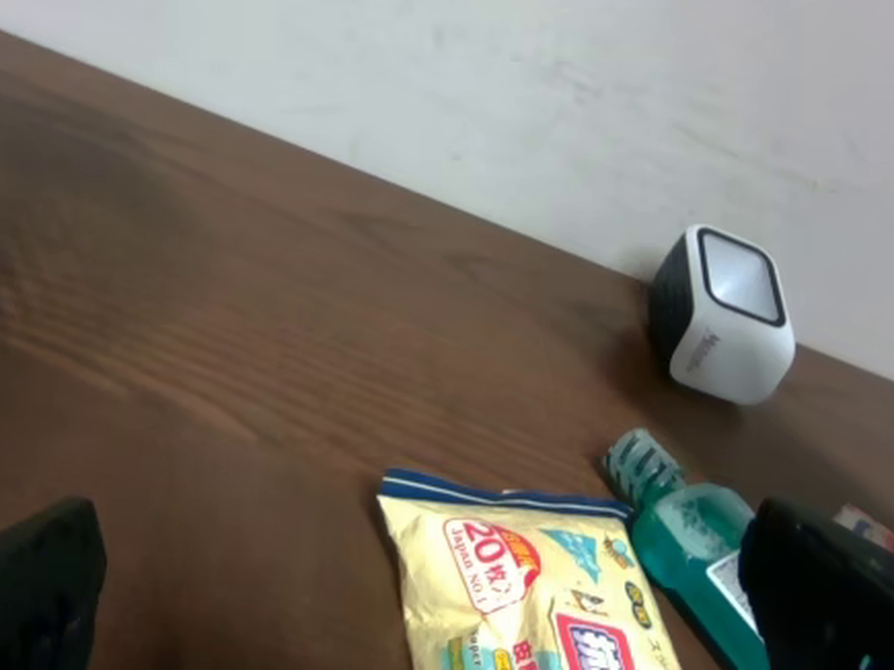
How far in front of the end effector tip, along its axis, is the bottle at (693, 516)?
About 17.4 cm.
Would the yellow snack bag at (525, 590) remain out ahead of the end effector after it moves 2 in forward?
yes
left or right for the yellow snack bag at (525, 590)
My answer: right.
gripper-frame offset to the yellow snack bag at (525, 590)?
You'd move 4.4 cm right, 14.1 cm down and 11.0 cm forward.
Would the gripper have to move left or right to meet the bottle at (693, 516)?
That's right.
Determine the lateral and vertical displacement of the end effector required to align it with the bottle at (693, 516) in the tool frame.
To center the bottle at (693, 516) on the tool axis, the gripper moves 13.7 cm right and 16.5 cm down.
